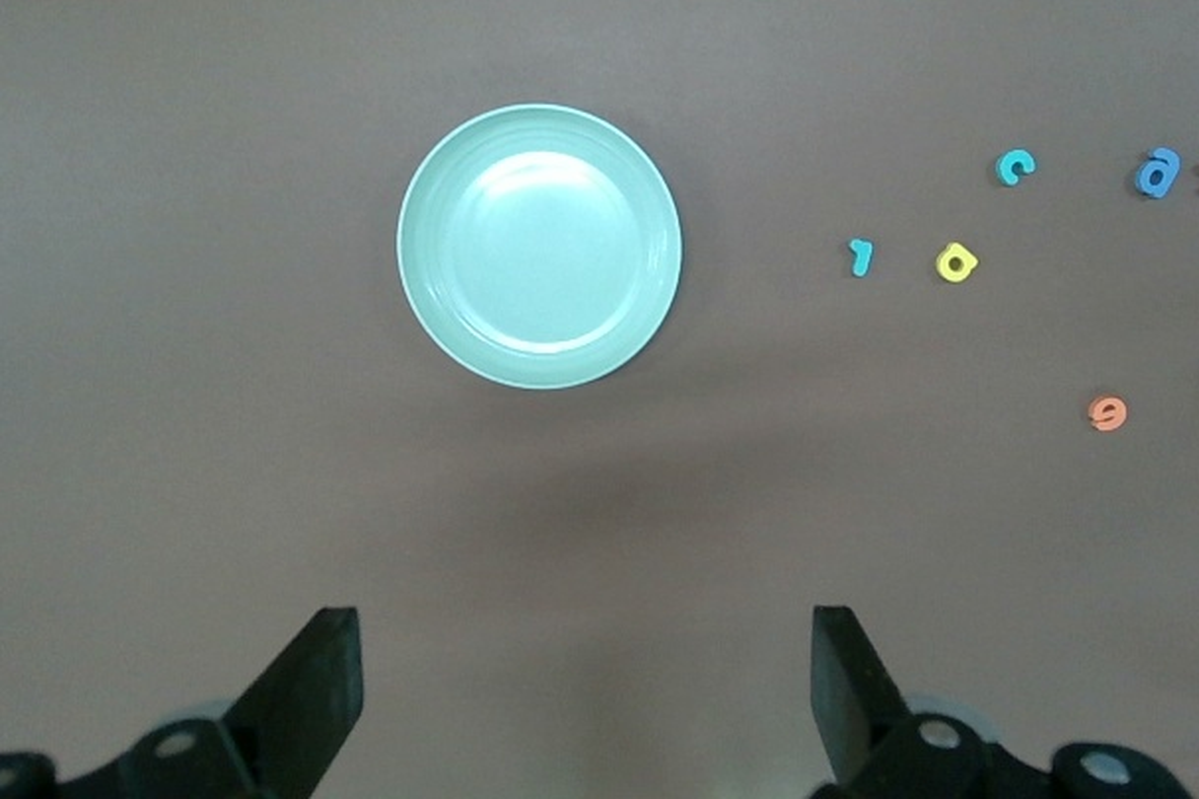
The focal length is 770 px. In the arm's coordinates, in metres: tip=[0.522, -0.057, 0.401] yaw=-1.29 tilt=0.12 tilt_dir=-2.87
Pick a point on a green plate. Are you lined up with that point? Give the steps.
Green plate: at (541, 241)
Spot straight below the gripper: (623, 309)
Gap right in the image ≈ -0.059 m
Gap up in the image ≈ 0.049 m
Image right, in the arm's axes = (cos(yaw), sin(yaw)) = (cos(-1.29), sin(-1.29)) = (0.277, -0.961)
Image up, in the arm's axes = (-sin(yaw), cos(yaw)) = (0.961, 0.277)
Move = gap right * image right + gap up * image up = -0.059 * (0.277, -0.961) + 0.049 * (0.961, 0.277) = (0.031, 0.070) m
New position = tip + move = (0.522, -0.057) + (0.031, 0.070) = (0.553, 0.013) m
Distance to move = sqrt(0.031^2 + 0.070^2) = 0.077 m
Lined up (within 0.02 m)? 0.077 >= 0.02, so no
